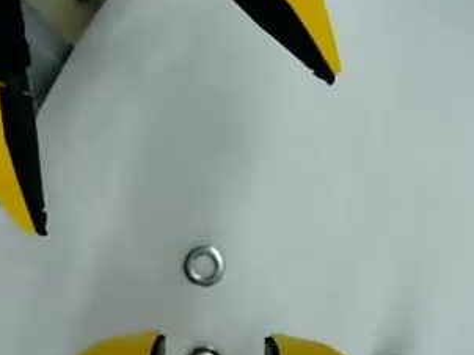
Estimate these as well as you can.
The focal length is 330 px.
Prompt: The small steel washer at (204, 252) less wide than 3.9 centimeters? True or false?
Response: True.

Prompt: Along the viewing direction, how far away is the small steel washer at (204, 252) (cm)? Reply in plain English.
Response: The depth is 15.5 centimeters.

